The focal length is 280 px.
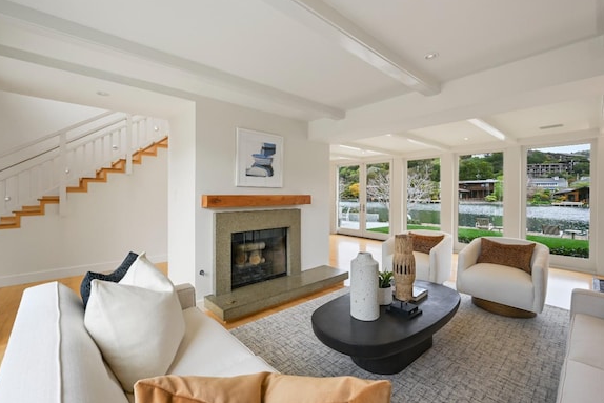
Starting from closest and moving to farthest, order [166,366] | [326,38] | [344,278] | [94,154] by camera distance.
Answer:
[166,366]
[326,38]
[344,278]
[94,154]

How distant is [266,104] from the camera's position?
3.33 metres

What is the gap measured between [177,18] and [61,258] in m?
4.15

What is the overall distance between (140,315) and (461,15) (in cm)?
243

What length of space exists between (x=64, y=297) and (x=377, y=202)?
7036 mm

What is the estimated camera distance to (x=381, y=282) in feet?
7.25

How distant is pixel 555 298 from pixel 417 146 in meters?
3.56

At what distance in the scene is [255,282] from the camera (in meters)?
3.61

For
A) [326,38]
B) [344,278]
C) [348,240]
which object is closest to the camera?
[326,38]

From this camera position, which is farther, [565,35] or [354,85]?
[354,85]

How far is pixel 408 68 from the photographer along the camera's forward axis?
2.27 meters

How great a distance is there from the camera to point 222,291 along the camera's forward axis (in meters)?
3.22

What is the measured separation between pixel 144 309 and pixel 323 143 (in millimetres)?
3592

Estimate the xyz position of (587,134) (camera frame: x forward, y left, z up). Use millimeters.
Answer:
(4286, -4531, 1074)

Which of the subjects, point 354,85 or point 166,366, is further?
point 354,85

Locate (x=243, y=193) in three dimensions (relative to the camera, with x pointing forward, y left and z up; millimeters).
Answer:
(3459, 724, 111)

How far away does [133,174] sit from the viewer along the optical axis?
478 centimetres

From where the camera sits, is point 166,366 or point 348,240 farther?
point 348,240

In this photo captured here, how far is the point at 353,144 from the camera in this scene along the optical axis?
554cm

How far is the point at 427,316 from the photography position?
201cm

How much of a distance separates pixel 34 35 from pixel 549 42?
12.0 ft

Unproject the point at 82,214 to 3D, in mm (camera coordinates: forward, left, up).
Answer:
(4340, 3384, -186)

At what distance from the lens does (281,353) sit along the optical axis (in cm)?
226
